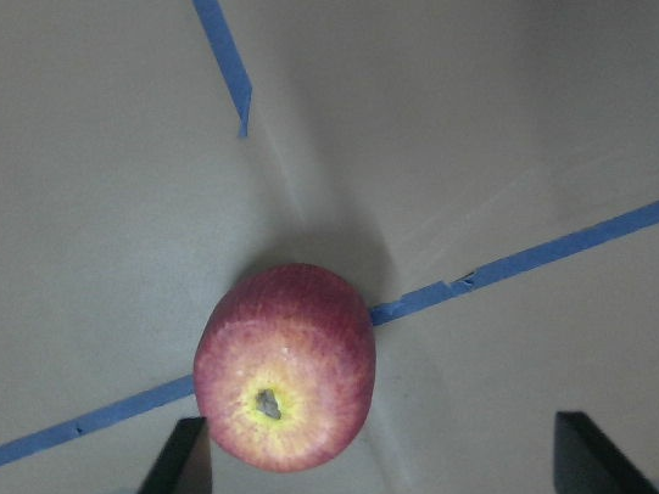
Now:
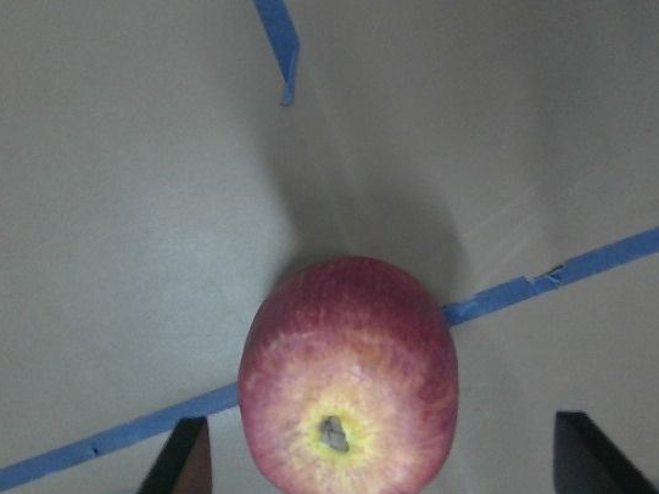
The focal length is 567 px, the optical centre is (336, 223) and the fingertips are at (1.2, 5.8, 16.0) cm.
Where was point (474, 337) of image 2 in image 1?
[402, 333]
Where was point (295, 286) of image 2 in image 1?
[243, 286]
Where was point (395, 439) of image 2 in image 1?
[316, 407]
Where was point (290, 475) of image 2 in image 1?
[233, 438]
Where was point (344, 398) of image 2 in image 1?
[275, 374]
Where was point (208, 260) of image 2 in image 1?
[176, 267]
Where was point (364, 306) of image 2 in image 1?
[294, 300]
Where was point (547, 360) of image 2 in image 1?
[464, 353]
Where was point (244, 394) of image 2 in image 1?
[196, 372]
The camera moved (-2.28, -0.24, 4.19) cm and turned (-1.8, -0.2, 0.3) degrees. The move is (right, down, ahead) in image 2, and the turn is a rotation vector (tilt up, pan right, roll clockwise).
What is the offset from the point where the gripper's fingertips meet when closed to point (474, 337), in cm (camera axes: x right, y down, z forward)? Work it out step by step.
In image 1: (402, 333)
Lens distortion: small
With the camera's turn undone = (402, 333) rotated by (1.8, 0.2, -0.3) degrees = (404, 314)
Parallax in x = 404 - 474 = -70 px
Pixels from centre = 404 - 336 = 68 px
Depth = (focal length * move right - pixels from centre * move ahead) / parallax = (567 * (-2.28) - 68 * 4.19) / (-70) = (-1292.76 - 284.92) / (-70) = -1577.68 / (-70) = 22.5 cm
Right of the camera = (x - centre x) * depth / focal length = (474 - 336) * 22.5 / 567 = 5.5 cm
Down from the camera = (y - centre y) * depth / focal length = (337 - 223) * 22.5 / 567 = 4.5 cm
Offset = (right, down, depth) - fingertips = (5.5, 4.5, 22.5) - (1.2, 5.8, 16.0) = (4.3, -1.3, 6.5) cm
Between the fingers? no
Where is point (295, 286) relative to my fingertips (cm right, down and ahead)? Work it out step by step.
In image 1: (243, 286)
Lens distortion: small
With the camera's turn undone = (243, 286) rotated by (1.8, 0.2, -0.3) degrees = (246, 268)
Parallax in x = 246 - 295 = -49 px
Pixels from centre = 246 - 336 = -90 px
Depth = (focal length * move right - pixels from centre * move ahead) / parallax = (567 * (-2.28) - (-90) * 4.19) / (-49) = (-1292.76 - (-377.1)) / (-49) = -915.66 / (-49) = 18.7 cm
Right of the camera = (x - centre x) * depth / focal length = (295 - 336) * 18.7 / 567 = -1.4 cm
Down from the camera = (y - centre y) * depth / focal length = (286 - 223) * 18.7 / 567 = 2.1 cm
Offset = (right, down, depth) - fingertips = (-1.4, 2.1, 18.7) - (1.2, 5.8, 16.0) = (-2.6, -3.7, 2.7) cm
Between the fingers? no
